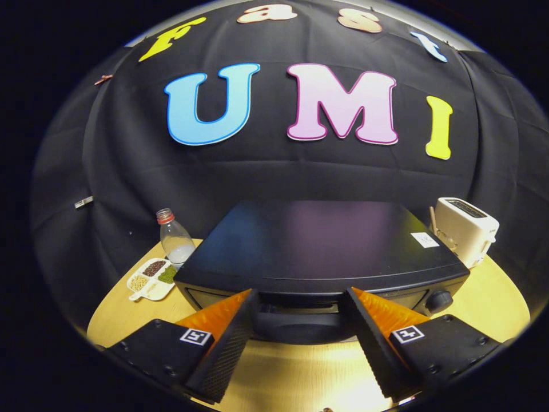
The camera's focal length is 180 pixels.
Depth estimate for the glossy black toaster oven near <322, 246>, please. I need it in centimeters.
Along the camera's viewing axis, the glossy black toaster oven near <322, 246> is 19.1 centimeters out.

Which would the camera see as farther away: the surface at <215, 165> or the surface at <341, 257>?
When the surface at <215, 165> and the surface at <341, 257> are compared by camera distance, the farther is the surface at <215, 165>.

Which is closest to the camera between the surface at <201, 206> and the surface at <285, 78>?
Looking at the surface at <201, 206> and the surface at <285, 78>, what sits nearer the lens is the surface at <285, 78>.

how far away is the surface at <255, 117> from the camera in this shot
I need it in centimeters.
From the viewpoint of this photo, the surface at <255, 117> is 49.9 centimeters away.

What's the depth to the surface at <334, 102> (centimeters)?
The surface at <334, 102> is at a depth of 45.2 centimeters.

